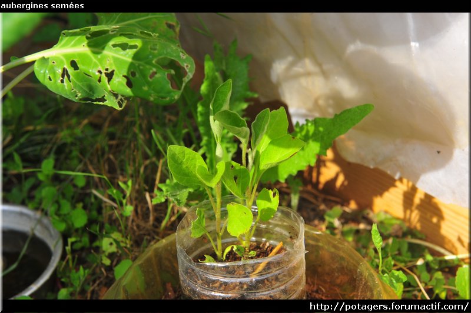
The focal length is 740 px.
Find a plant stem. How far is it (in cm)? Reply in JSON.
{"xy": [218, 220], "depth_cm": 53.1}
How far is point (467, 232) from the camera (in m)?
0.643
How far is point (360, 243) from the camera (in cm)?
69.9
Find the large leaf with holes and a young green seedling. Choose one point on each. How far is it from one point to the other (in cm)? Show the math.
Large leaf with holes: pixel (114, 65), depth ≈ 54.6 cm
Young green seedling: pixel (236, 173), depth ≈ 51.2 cm
Offset across the image ≈ 11.9 cm
Depth offset = 54.6 − 51.2 = 3.4 cm
Total distance = √(offset across the image² + depth offset²) = √(11.9² + 3.4²) = 12.4 cm
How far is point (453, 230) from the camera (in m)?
0.659
